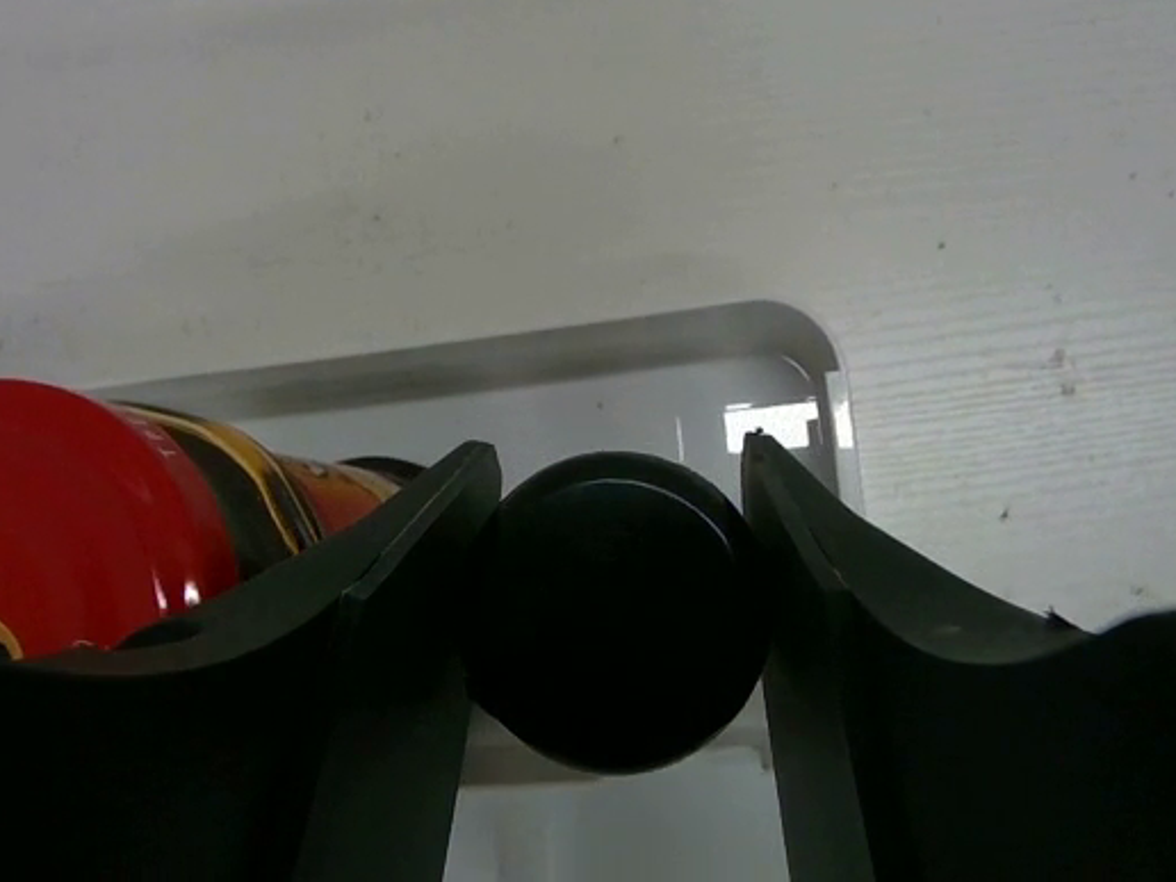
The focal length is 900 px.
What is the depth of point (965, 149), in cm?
24.3
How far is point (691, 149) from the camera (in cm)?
25.2
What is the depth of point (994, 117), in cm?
24.4
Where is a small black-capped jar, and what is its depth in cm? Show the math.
Position in the image: (614, 605)
Edge pixels: (616, 452), (616, 773)
Size in the image = 773 - 452 = 321 px
Physical size ≈ 4.2 cm
Distance = focal length × physical size / size in the image = 900 × 4.2 / 321 = 11.8 cm
